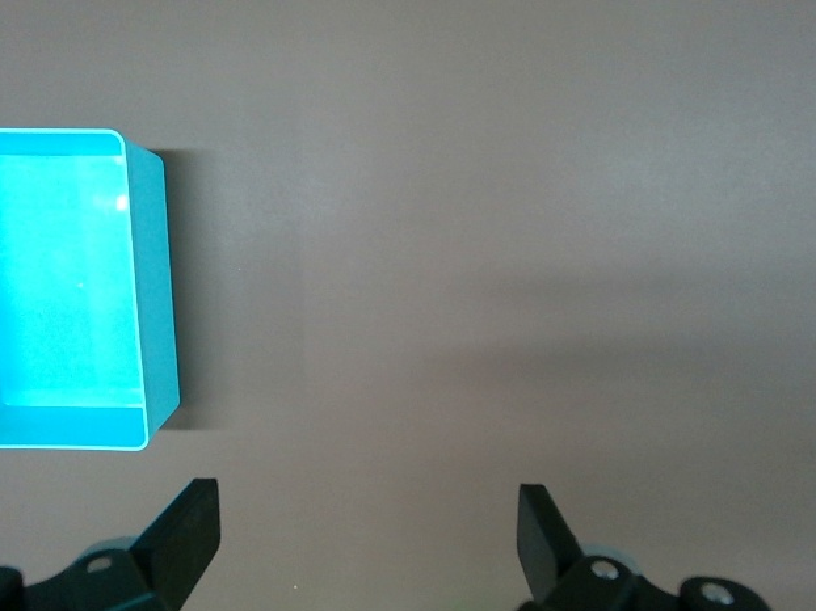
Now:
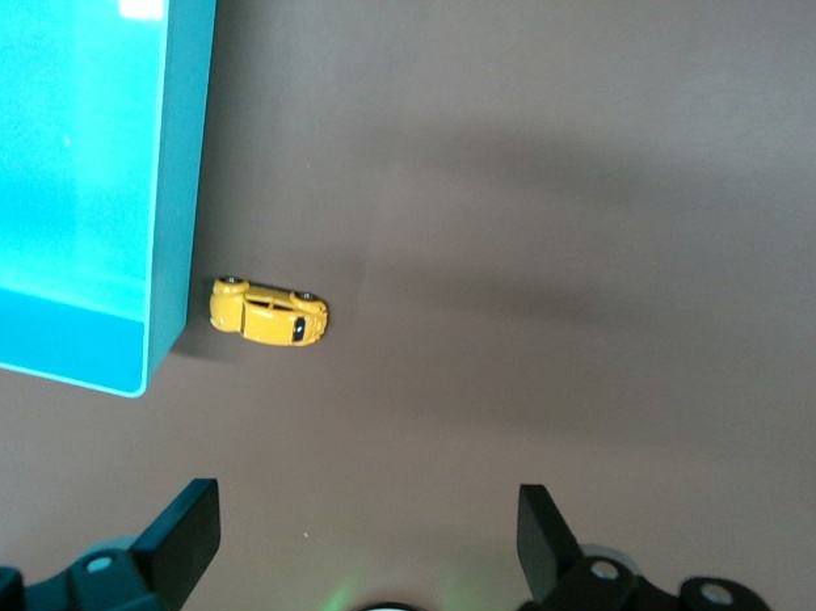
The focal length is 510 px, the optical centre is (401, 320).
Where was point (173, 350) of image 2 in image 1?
[171, 423]
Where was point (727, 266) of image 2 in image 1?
[561, 269]
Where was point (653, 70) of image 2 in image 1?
[455, 152]
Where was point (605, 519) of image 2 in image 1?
hidden
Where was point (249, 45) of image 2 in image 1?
[189, 197]
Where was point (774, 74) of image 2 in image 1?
[535, 137]
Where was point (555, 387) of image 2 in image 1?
[467, 394]
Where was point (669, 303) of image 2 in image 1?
[530, 306]
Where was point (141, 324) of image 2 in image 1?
[140, 408]
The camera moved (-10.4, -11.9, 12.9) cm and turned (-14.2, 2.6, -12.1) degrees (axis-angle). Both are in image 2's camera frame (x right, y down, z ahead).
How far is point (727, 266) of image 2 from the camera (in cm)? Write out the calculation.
In image 1: (561, 269)
Lens distortion: small
Without the rotation = (561, 269) rotated by (14.2, -2.6, 12.1) degrees = (564, 173)
Disparity in x = 564 - 727 = -163 px
Pixels from centre = 564 - 401 = 163 px
Depth = (focal length × move right - pixels from centre × move ahead) / disparity = (510 × (-10.4) - 163 × 12.9) / (-163) = (-5304 - 2102.7) / (-163) = -7406.7 / (-163) = 45.4 cm
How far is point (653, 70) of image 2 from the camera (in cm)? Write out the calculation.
In image 1: (455, 152)
Lens distortion: small
Without the rotation = (455, 152) rotated by (14.2, -2.6, 12.1) degrees = (489, 14)
Disparity in x = 489 - 653 = -164 px
Pixels from centre = 489 - 401 = 88 px
Depth = (focal length × move right - pixels from centre × move ahead) / disparity = (510 × (-10.4) - 88 × 12.9) / (-164) = (-5304 - 1135.2) / (-164) = -6439.2 / (-164) = 39.3 cm
